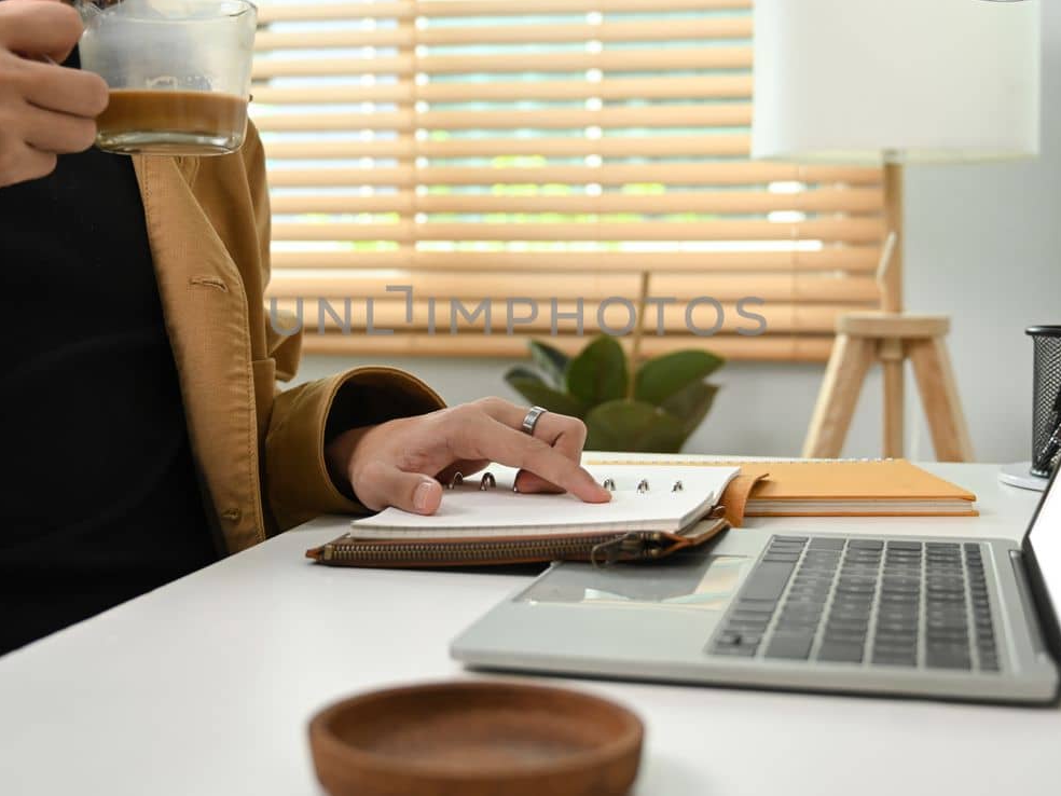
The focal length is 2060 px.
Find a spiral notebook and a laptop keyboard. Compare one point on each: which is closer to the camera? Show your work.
Spiral notebook: pixel (562, 511), depth ≈ 94.9 cm
Laptop keyboard: pixel (864, 603), depth ≈ 80.2 cm
Compare the depths: 80.2 < 94.9
Closer: laptop keyboard
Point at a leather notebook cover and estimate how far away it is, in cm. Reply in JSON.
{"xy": [514, 548], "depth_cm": 91.1}
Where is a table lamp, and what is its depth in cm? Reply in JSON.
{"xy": [893, 119], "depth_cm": 185.4}
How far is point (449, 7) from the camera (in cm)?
239.2
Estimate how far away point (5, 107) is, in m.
0.84
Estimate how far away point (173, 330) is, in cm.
113.1
